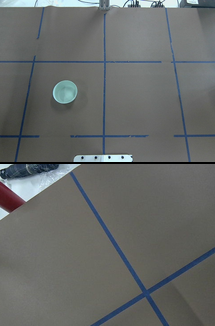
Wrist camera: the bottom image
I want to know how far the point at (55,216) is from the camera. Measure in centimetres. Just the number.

56.0

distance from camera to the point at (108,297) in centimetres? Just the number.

45.4

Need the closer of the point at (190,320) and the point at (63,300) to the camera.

point at (190,320)

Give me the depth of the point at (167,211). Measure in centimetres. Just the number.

47.8

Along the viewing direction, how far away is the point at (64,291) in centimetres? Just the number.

48.7

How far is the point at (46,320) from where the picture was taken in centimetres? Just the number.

47.7

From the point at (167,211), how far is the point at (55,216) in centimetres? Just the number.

29.2

